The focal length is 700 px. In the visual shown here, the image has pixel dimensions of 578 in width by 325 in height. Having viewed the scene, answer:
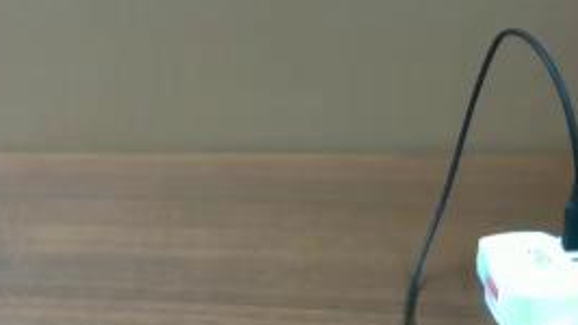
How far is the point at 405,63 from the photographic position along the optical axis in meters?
0.600

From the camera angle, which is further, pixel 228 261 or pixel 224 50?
pixel 224 50

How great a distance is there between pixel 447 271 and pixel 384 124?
0.207 m

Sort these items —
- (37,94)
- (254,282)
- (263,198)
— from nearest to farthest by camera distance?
(254,282)
(263,198)
(37,94)

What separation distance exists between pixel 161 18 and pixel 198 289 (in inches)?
10.55

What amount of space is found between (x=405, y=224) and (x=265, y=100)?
0.192m

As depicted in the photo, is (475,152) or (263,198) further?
(475,152)

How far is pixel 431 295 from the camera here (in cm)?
42.6

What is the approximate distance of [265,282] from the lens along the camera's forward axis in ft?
1.483

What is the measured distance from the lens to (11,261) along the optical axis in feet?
1.631

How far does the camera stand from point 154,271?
1.549ft

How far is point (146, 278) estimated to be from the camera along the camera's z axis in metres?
0.467

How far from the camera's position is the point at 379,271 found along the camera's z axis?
0.453 meters

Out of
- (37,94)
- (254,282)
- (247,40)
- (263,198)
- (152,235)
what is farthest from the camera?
(37,94)

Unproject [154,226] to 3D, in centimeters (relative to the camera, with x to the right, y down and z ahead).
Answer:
(-10.0, 4.8, 52.9)

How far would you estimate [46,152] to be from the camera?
677 mm

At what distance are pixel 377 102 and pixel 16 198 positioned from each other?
317mm

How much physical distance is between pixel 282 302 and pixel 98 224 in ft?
0.595

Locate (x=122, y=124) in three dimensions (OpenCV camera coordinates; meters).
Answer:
(-0.155, -0.035, 0.662)

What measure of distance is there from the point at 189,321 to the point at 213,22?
0.287 metres

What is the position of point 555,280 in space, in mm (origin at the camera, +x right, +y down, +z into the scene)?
(130, 58, 337)

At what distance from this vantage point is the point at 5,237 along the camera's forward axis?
53.1cm

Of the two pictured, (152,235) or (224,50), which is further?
(224,50)
